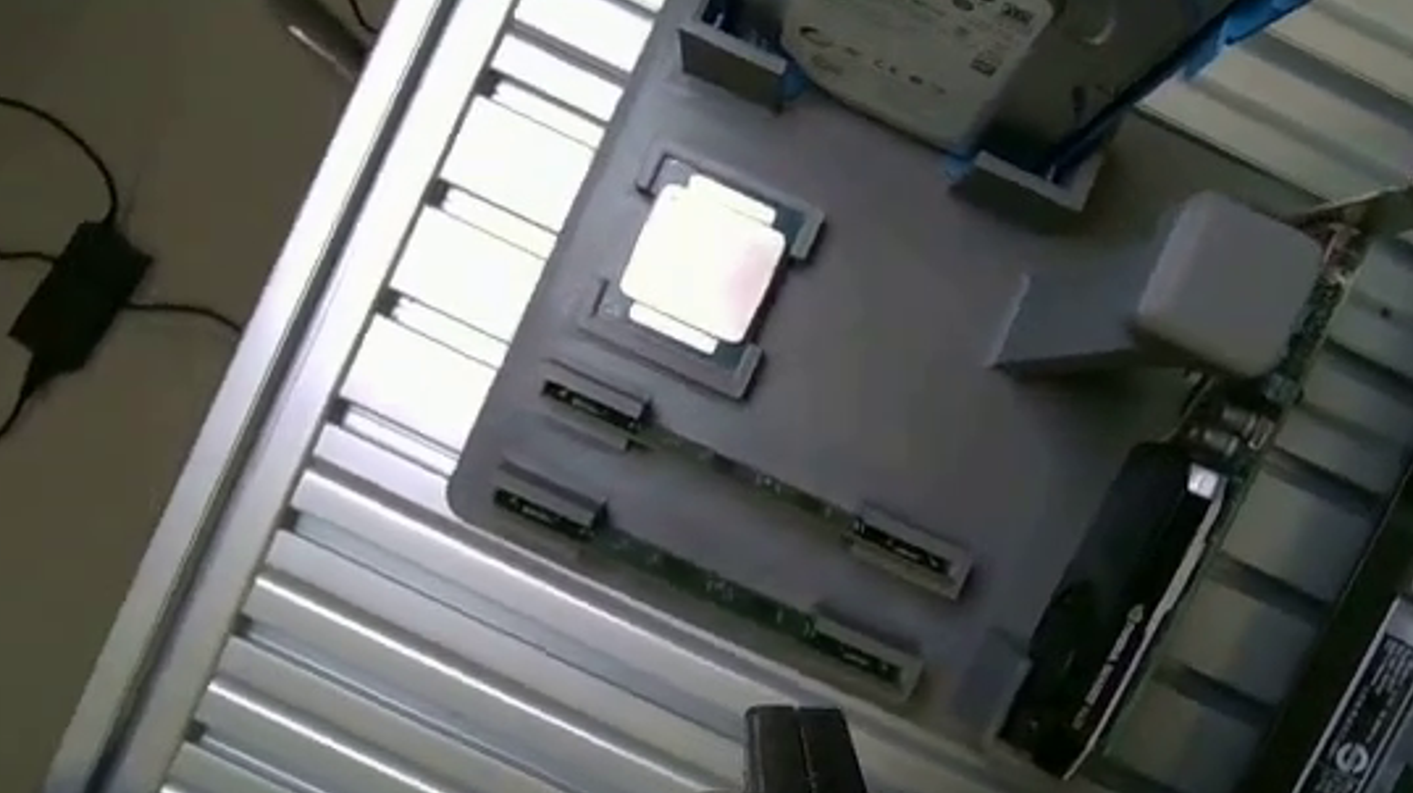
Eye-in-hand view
1. Does the width of the square silver processor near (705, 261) exceed 2 centimeters?
[A] No [B] Yes
B
2. Direction in the image for moving the grey plastic holder tray near (862, 400) to the square silver processor? Choose up or down.
[A] up [B] down
A
